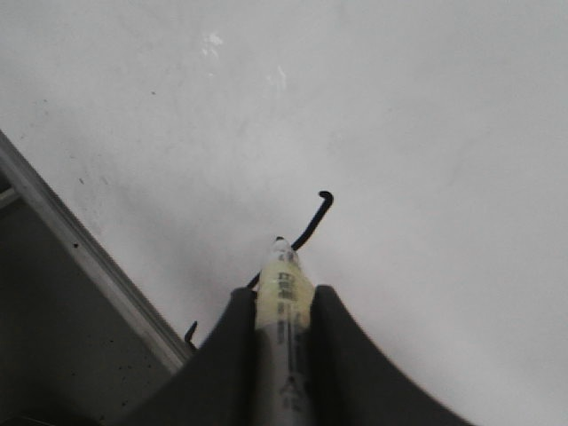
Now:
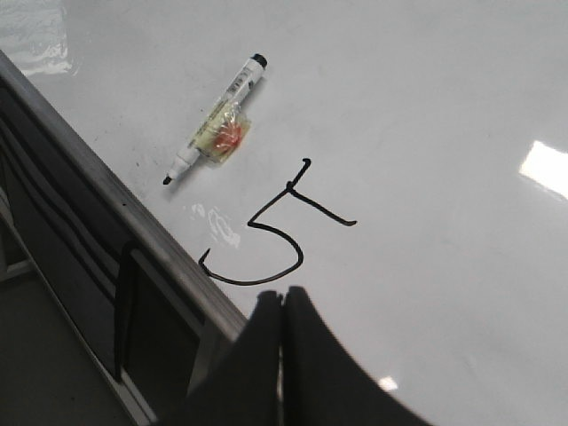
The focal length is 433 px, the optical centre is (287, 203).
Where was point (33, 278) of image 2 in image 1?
hidden
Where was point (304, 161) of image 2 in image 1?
[323, 196]
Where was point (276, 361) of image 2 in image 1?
on the gripper
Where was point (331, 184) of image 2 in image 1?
[369, 241]
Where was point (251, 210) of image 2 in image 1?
[246, 272]
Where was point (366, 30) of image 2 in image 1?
out of view
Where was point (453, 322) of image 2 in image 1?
out of view
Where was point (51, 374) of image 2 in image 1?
hidden
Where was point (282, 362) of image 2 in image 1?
on the gripper
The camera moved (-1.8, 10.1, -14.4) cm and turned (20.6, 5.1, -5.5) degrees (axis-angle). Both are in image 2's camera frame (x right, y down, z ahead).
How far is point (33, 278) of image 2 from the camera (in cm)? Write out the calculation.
In image 1: hidden, so can't triangulate
Depth by eye ≈ 121.1 cm
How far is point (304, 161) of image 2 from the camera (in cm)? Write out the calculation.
In image 1: (323, 196)
Lens distortion: small
Corrected for the turn = (323, 196) rotated by (-20.6, -5.1, 5.5) degrees = (278, 359)
Disparity in y = 359 - 161 = 198 px
Pixels from centre = 359 - 203 = 156 px
Depth = (focal length · move down - pixels from centre · move ahead) / disparity = (433 · 10.1 - 156 · (-14.4)) / 198 = (4373.3 - (-2246.4)) / 198 = 6619.7 / 198 = 33.4 cm
